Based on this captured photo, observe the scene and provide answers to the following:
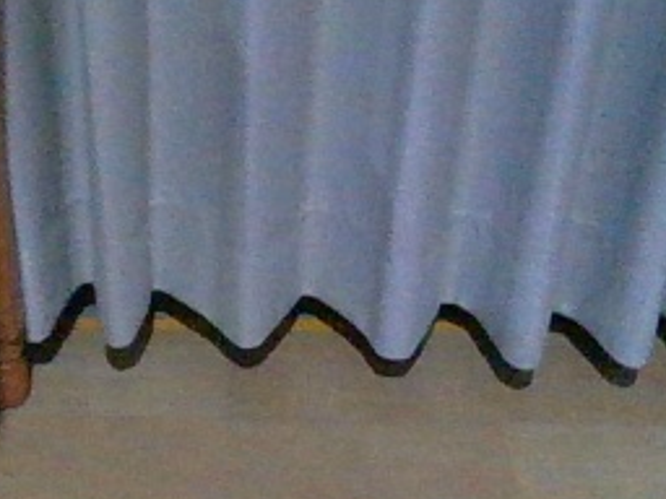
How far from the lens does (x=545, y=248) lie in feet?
3.164

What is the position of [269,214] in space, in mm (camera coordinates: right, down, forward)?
(-60, -32, 963)

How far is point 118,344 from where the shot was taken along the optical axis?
1.024m

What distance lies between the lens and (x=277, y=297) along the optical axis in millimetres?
1018

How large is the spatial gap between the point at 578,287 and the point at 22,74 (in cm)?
57.4

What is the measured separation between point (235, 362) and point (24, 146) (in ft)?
1.022

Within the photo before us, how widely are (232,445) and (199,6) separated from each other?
39.4 centimetres

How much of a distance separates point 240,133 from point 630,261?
1.264ft

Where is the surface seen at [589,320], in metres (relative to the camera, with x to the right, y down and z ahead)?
(0.255, 0.073, 1.069)

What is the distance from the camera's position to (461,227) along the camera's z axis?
1014mm

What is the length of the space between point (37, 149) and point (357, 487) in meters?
0.417

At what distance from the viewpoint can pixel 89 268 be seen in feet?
3.326

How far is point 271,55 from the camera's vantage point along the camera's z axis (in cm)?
88.7

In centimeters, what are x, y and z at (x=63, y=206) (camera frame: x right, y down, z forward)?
(-25.7, -4.1, 97.1)

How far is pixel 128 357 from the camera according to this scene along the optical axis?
106.2 cm

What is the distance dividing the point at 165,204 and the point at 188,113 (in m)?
0.095

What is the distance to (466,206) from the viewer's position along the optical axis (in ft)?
3.292

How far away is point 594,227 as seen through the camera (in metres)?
1.021
